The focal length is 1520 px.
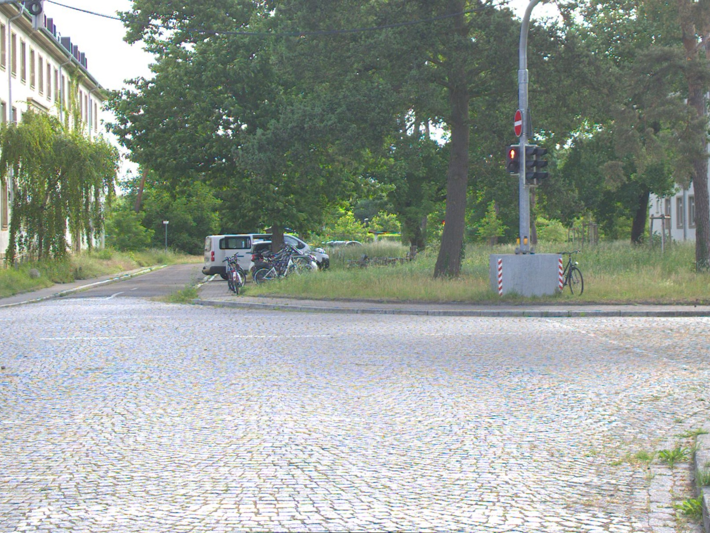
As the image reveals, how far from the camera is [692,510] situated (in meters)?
8.69

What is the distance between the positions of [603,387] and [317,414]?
3858 millimetres

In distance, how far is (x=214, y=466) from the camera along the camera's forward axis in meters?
9.99

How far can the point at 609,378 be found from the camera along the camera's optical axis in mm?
16493

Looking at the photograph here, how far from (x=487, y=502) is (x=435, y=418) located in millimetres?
3784

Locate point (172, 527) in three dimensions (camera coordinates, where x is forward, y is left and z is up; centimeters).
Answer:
(799, 96, -136)

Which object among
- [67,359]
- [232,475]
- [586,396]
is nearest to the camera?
[232,475]

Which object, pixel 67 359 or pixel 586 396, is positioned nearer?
pixel 586 396

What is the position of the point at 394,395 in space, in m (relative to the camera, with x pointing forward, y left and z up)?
(14.65, -0.38, -1.23)

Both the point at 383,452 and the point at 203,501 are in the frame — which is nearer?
the point at 203,501

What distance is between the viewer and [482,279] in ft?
134

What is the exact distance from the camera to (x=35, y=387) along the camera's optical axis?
51.1 feet

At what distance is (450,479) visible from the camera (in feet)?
31.7

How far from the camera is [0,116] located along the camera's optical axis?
62639mm

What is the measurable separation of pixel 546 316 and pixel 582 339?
20.2 feet

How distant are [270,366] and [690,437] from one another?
22.6 feet

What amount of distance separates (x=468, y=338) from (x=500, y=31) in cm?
1552

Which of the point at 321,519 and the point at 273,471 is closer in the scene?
the point at 321,519

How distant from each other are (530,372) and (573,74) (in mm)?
19818

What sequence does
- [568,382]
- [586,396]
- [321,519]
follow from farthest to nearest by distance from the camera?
[568,382], [586,396], [321,519]

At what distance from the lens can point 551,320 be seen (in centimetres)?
2677

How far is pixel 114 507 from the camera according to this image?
27.8ft

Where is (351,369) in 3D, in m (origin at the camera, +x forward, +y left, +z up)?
(17.45, 0.04, -1.17)
